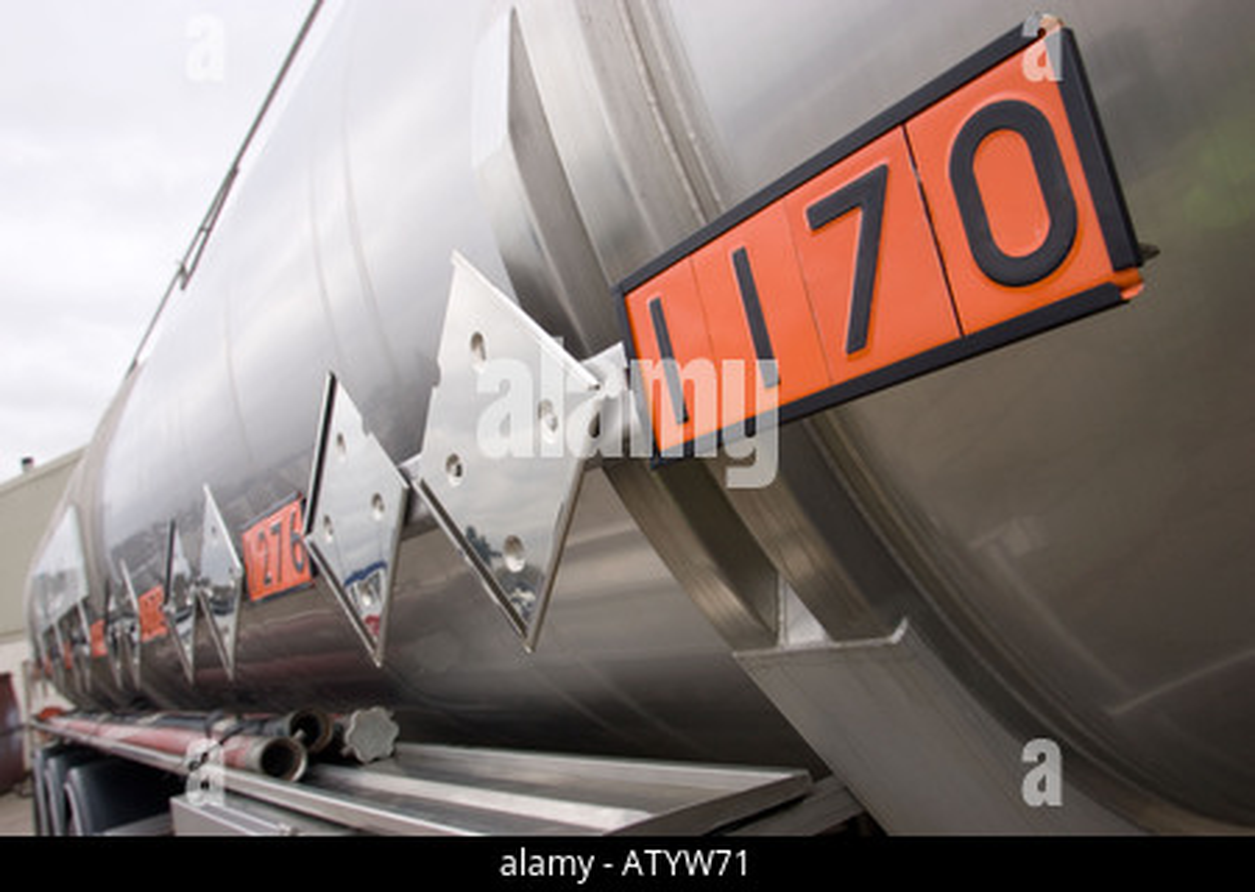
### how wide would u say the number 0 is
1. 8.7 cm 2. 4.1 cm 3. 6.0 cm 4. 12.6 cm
3. 6.0 cm

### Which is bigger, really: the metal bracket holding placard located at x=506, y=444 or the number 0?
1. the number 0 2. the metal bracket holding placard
2. the metal bracket holding placard

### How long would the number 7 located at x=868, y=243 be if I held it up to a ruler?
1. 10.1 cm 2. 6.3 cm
1. 10.1 cm

